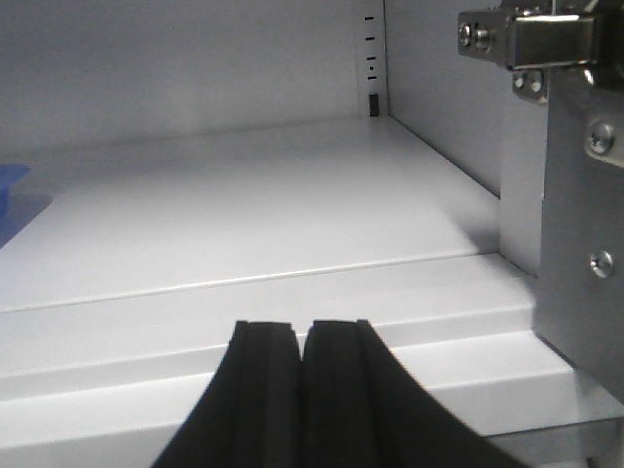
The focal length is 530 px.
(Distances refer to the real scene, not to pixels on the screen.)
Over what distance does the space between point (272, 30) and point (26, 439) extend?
0.463 m

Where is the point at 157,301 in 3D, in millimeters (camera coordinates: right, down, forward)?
(-69, 30, 237)

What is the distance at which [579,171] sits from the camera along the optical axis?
15.8cm

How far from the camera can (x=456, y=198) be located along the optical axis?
0.316 metres

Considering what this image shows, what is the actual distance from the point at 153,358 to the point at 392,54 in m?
0.414

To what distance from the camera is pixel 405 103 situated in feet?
1.607

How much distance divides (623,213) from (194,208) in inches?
10.14

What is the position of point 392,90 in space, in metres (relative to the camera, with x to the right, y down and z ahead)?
(0.081, -0.147, 0.538)

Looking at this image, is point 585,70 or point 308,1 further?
point 308,1

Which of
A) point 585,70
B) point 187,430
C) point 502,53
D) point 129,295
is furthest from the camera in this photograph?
point 129,295

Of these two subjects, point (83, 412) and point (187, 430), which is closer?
point (187, 430)

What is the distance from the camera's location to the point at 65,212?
364 millimetres

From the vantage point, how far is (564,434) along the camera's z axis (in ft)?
0.612

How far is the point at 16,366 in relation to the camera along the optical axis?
202 mm

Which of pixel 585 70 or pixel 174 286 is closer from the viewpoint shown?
pixel 585 70

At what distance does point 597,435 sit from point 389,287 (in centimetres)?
8.8

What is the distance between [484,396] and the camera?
0.180 metres

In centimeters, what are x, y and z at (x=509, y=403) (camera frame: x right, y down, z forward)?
(6.6, 5.7, 18.2)

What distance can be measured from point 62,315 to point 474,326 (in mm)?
174

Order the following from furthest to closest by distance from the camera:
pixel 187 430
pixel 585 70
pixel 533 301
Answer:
pixel 533 301 > pixel 585 70 > pixel 187 430

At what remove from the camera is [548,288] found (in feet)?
0.606

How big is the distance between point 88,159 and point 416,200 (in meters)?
0.338

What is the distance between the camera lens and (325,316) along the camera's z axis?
218 mm
